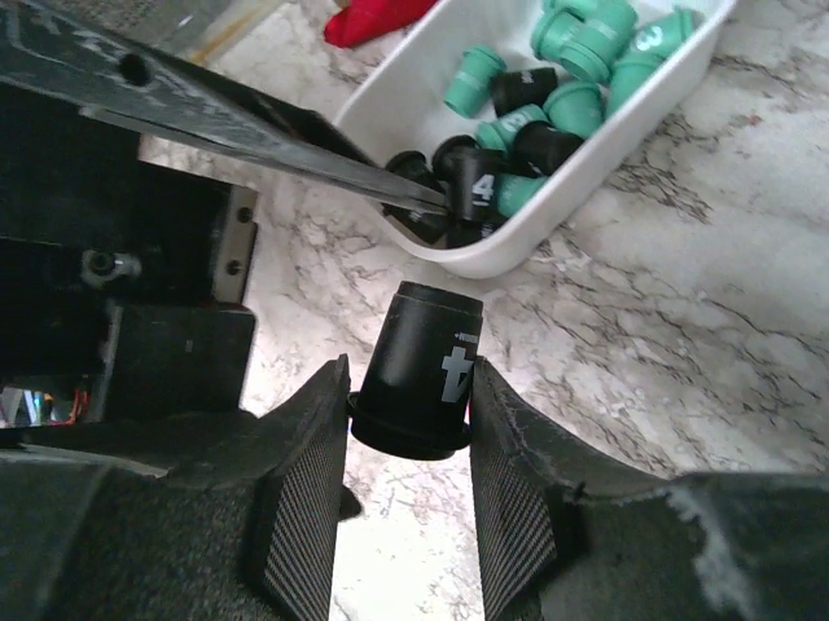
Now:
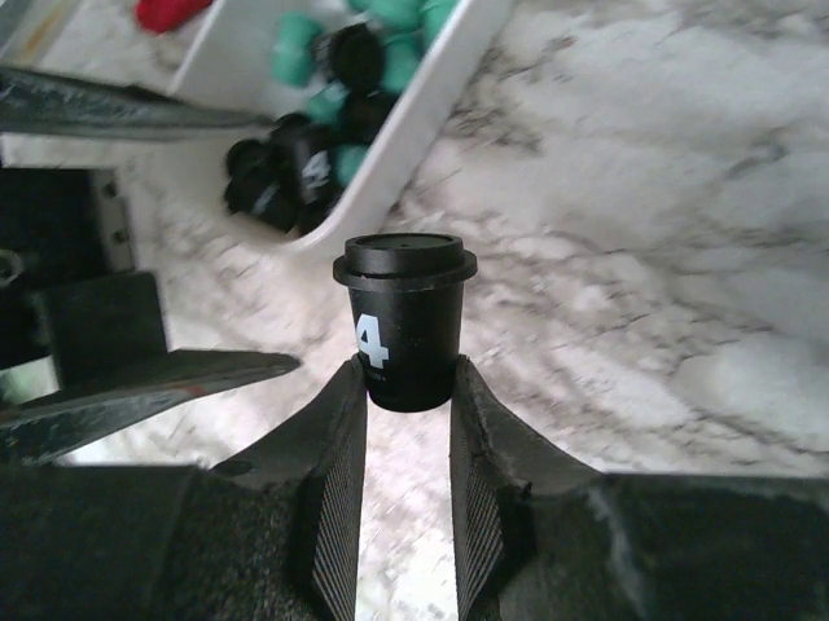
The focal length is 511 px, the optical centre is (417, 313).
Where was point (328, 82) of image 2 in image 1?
[502, 114]
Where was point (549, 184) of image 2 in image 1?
[712, 252]
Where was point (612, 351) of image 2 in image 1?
[756, 433]
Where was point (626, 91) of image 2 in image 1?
[811, 177]
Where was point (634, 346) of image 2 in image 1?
[783, 433]
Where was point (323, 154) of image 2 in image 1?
[490, 177]
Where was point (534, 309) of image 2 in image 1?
[674, 372]
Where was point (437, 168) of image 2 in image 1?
[593, 215]
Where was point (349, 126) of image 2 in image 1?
[517, 157]
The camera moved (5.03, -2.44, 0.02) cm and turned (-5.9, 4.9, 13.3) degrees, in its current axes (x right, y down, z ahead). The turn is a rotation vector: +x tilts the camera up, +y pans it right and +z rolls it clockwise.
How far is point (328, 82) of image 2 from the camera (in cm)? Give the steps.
Same point in image 1: (502, 114)
Lens distortion: small
Without the rotation = (502, 114) rotated by (5.9, -4.9, -13.3) degrees = (405, 43)
Parallax in x = 405 - 328 = 77 px
Pixels from centre = 405 - 417 = -12 px
Depth = (focal length * move right - pixels from centre * move ahead) / parallax = (511 * 5.03 - (-12) * 0.02) / 77 = (2570.33 - (-0.24)) / 77 = 2570.57 / 77 = 33.4 cm
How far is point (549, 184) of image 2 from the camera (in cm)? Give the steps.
Same point in image 1: (712, 252)
Lens distortion: small
Without the rotation = (712, 252) rotated by (5.9, -4.9, -13.3) degrees = (636, 141)
Parallax in x = 636 - 549 = 87 px
Pixels from centre = 636 - 417 = 219 px
Depth = (focal length * move right - pixels from centre * move ahead) / parallax = (511 * 5.03 - 219 * 0.02) / 87 = (2570.33 - 4.38) / 87 = 2565.95 / 87 = 29.5 cm
